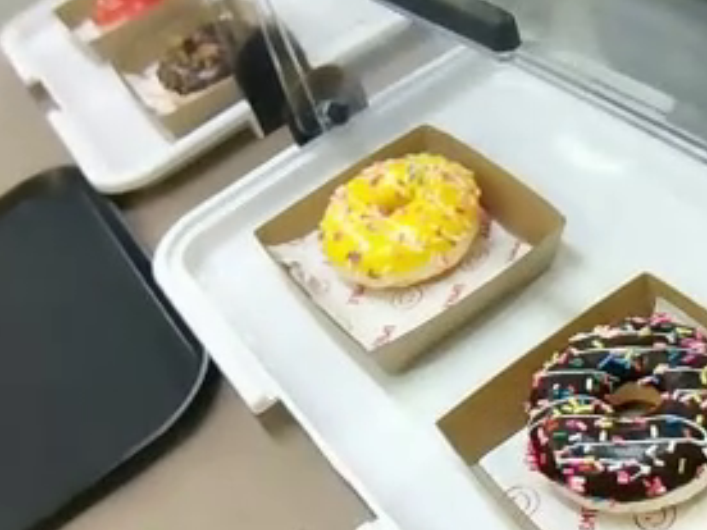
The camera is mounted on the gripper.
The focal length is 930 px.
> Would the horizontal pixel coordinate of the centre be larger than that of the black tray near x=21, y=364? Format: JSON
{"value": "yes"}
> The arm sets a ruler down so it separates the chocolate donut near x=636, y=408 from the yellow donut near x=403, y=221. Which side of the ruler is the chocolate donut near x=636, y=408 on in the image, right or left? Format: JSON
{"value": "right"}
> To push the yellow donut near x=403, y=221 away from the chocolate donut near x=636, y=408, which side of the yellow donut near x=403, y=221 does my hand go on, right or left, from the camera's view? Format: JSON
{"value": "right"}
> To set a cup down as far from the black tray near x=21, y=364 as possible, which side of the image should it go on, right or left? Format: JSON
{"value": "right"}
